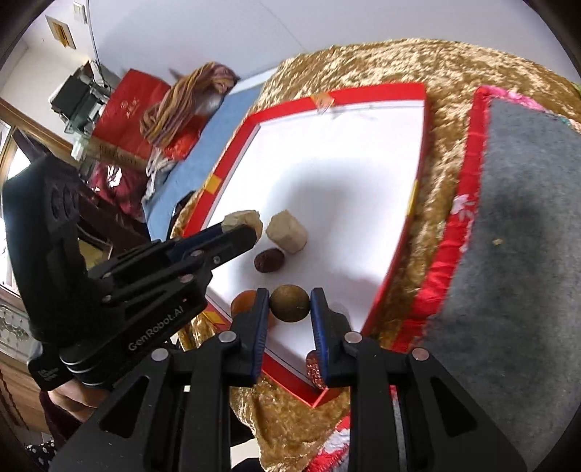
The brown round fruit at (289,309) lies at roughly 112 millimetres from the camera.
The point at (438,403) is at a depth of 46 millimetres.
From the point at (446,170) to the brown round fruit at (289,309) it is 143 millimetres.
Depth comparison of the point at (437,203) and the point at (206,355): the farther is the point at (437,203).
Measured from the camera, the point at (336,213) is 177 millimetres away.
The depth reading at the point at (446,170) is 127 millimetres.
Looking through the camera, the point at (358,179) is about 175 millimetres away.
